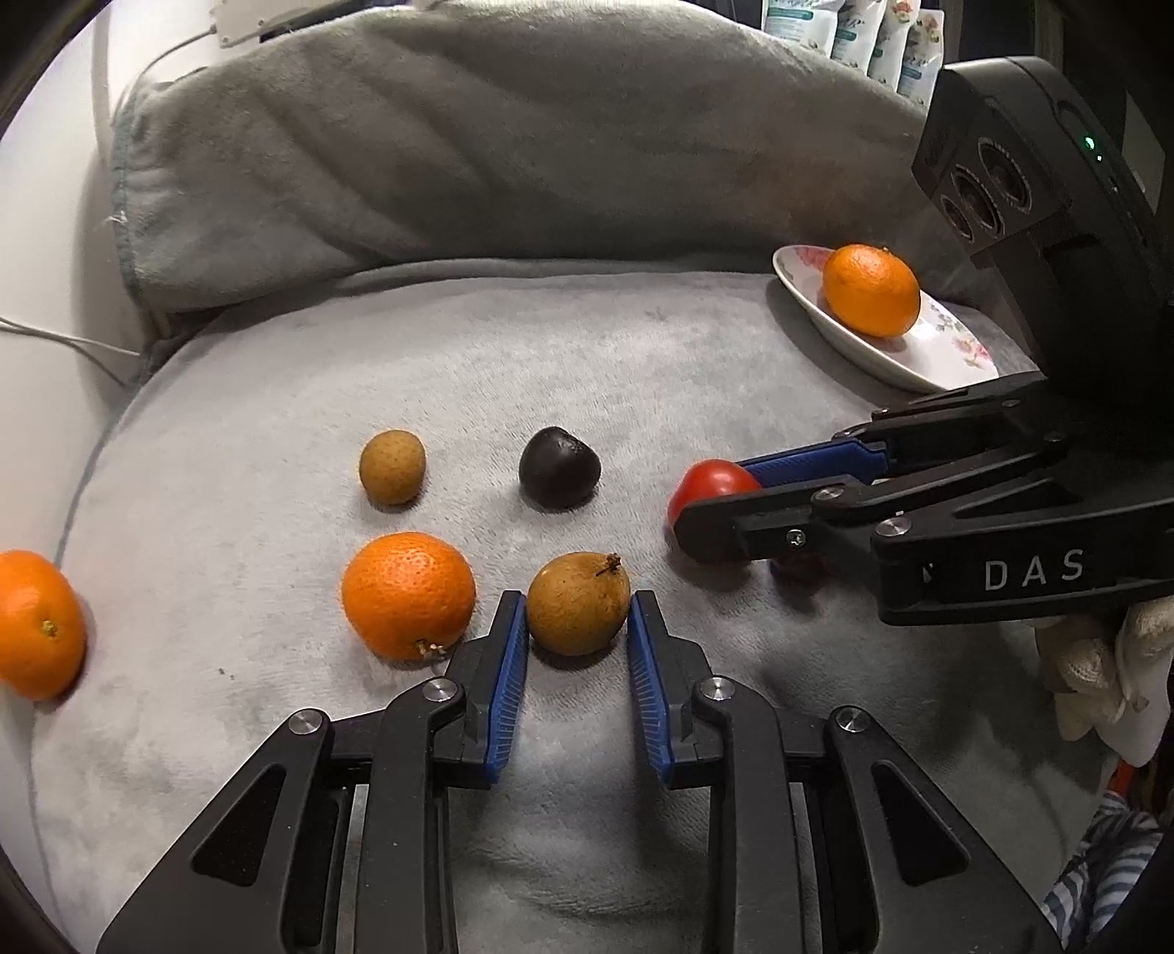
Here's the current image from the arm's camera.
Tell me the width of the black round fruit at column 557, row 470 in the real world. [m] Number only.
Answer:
0.027
